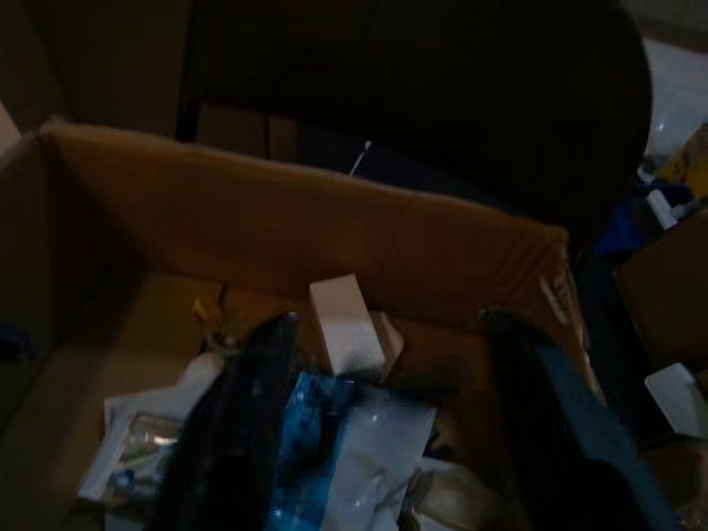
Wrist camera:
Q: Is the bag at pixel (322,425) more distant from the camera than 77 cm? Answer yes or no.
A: no
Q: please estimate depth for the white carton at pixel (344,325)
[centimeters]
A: 37.4 cm
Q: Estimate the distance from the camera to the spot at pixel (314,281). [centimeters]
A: 41.8 cm
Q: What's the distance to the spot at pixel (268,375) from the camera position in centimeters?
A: 8.1 cm
